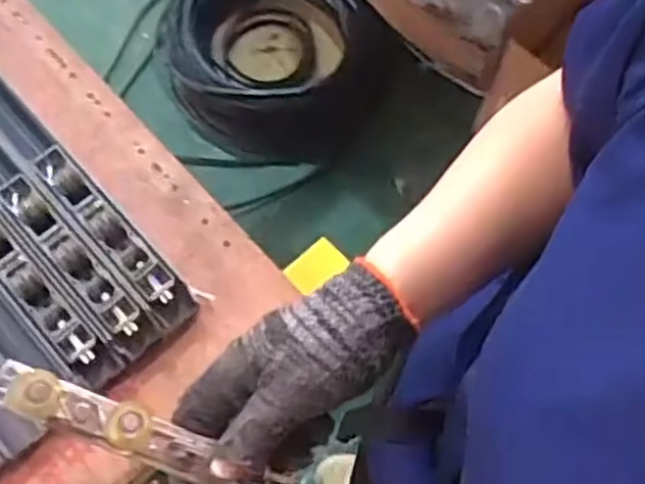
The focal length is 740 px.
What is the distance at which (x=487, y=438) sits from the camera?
0.964ft

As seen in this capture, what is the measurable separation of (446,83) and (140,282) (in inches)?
47.27

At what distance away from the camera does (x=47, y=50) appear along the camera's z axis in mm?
526

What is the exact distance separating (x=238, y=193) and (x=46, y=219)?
994 millimetres

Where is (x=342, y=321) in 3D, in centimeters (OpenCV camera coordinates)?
(1.0, 3.9, 36.3)

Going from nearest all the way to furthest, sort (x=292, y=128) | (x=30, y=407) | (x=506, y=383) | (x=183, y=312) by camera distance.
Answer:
(x=506, y=383)
(x=30, y=407)
(x=183, y=312)
(x=292, y=128)

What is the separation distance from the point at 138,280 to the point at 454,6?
1.185 metres

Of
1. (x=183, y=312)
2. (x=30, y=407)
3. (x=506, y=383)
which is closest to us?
(x=506, y=383)

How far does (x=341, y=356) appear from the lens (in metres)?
0.358

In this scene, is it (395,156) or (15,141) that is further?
(395,156)

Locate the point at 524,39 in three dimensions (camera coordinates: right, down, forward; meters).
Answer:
(0.372, -0.375, 1.379)

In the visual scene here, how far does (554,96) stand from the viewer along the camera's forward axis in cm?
44.0

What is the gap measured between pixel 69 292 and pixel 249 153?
3.475 ft

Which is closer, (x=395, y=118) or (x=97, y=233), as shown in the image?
(x=97, y=233)

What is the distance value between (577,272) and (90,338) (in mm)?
279

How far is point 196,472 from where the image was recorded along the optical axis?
36.5 cm

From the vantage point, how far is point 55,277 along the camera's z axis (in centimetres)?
43.8

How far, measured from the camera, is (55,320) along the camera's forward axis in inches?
17.06

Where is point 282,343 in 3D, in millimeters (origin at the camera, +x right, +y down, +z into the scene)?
(-20, 49, 362)

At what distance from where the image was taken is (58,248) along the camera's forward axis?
1.457ft

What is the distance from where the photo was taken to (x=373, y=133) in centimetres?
148.2

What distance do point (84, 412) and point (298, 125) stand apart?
1.124 metres

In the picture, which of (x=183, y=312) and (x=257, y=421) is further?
(x=183, y=312)
